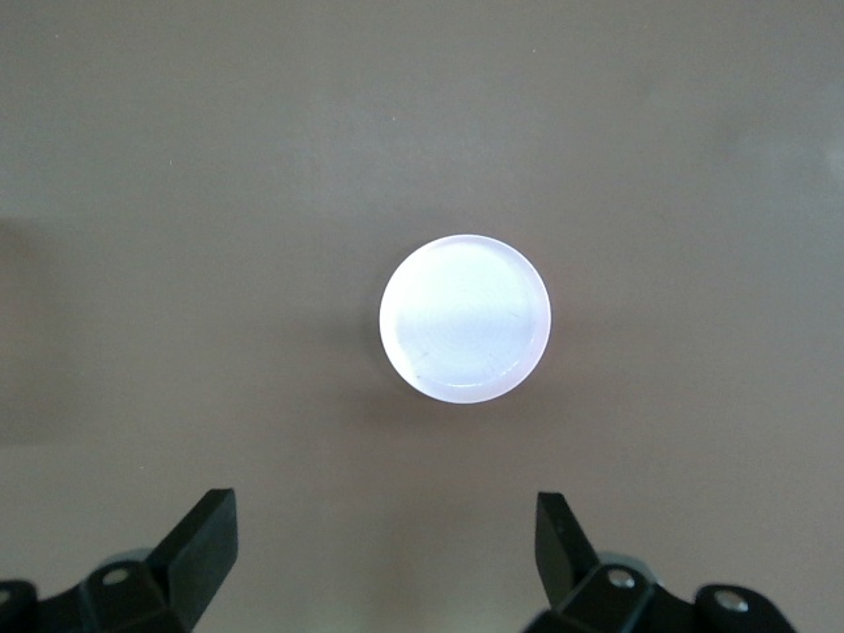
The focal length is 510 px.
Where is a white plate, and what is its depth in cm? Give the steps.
Location: (464, 303)
Endpoints: (405, 379), (525, 258)
Span in the image = sqrt((525 - 405)**2 + (379 - 258)**2) = 170 px
True span ~ 18.5 cm
Distance from the camera = focal length * true span / span in the image = 510 * 18.5 / 170 = 55.5 cm
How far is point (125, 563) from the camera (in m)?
0.115
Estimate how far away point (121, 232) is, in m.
0.551
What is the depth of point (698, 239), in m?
0.556
